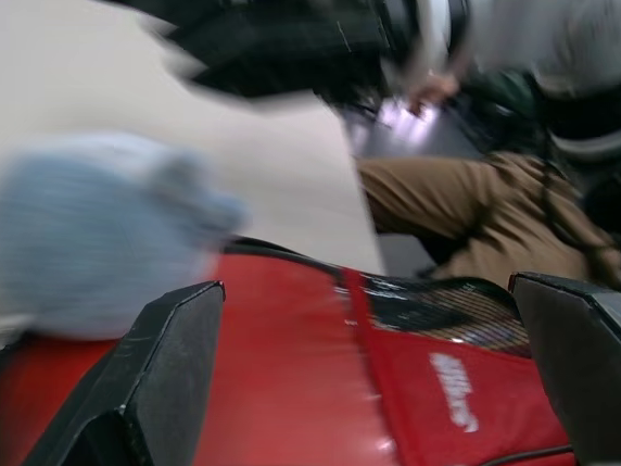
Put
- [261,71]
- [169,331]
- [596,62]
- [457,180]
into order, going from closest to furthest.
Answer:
[169,331]
[261,71]
[596,62]
[457,180]

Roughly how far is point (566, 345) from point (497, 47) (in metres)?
0.185

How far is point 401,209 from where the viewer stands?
2.876 feet

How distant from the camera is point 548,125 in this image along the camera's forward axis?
0.908 feet

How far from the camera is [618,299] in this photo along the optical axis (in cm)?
7.4

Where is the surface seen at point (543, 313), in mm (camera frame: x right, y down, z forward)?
(51, 18, 91)

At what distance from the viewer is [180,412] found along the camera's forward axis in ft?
0.243

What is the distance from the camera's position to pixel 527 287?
0.099 m

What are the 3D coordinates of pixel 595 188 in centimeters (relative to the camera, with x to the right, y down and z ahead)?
(19.4, -3.0, 28.2)

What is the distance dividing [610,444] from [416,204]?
2.695ft

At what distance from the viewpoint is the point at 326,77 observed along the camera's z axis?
164mm

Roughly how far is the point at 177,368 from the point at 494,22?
21.7 centimetres

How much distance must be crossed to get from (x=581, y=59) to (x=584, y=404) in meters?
0.211

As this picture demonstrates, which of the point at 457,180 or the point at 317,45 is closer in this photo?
the point at 317,45

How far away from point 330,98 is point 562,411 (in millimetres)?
137

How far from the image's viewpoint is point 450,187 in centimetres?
85.3

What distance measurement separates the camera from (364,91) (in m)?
0.181

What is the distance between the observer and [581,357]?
0.247ft

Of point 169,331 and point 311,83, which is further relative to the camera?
point 311,83

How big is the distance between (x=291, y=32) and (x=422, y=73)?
69 mm

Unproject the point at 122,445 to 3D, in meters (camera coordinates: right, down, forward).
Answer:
(-0.026, 0.030, 0.059)

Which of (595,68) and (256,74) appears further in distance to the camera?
(595,68)

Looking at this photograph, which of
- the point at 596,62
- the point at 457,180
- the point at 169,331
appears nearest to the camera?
the point at 169,331
